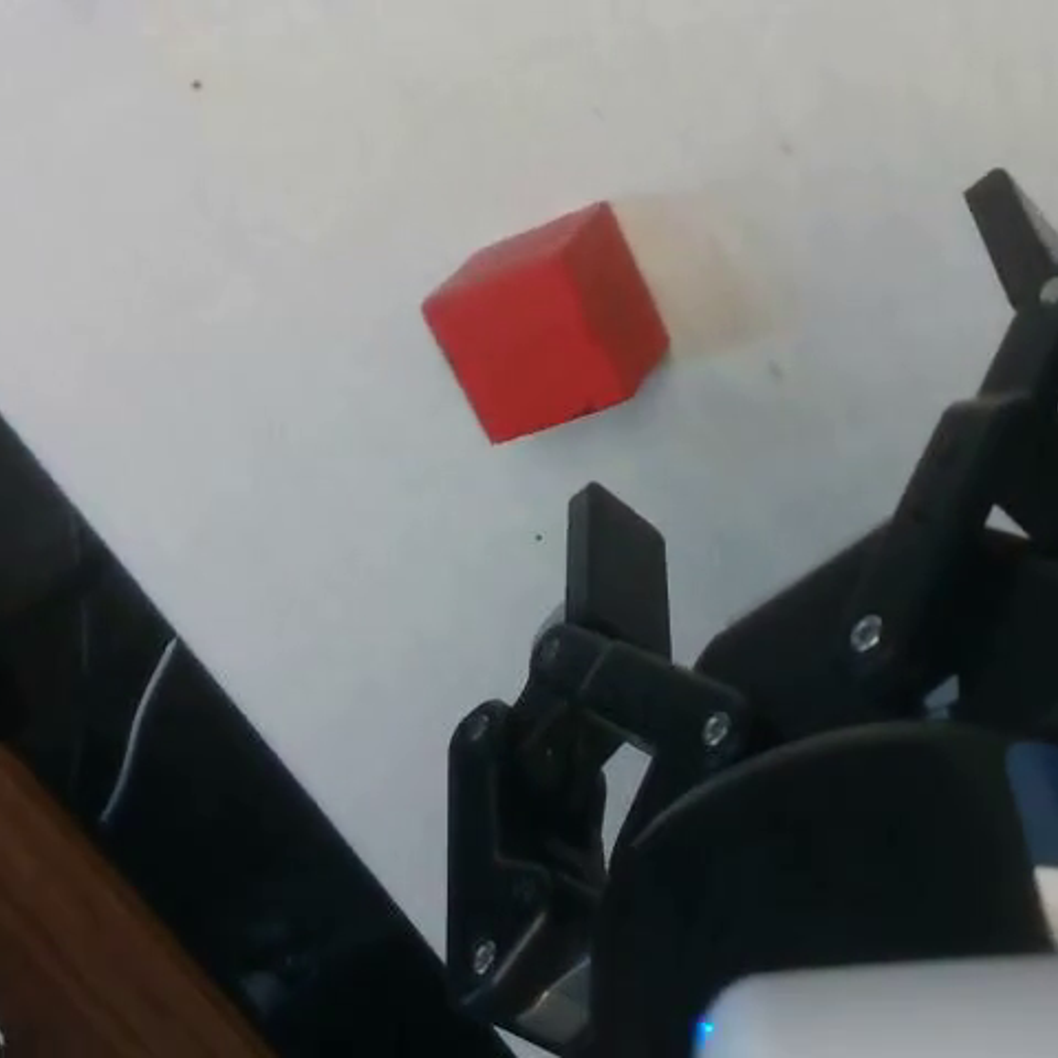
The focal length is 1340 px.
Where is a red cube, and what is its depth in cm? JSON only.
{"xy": [549, 329], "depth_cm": 38.3}
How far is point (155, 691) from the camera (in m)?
1.23
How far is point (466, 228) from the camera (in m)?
0.43
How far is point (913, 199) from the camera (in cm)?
38.7
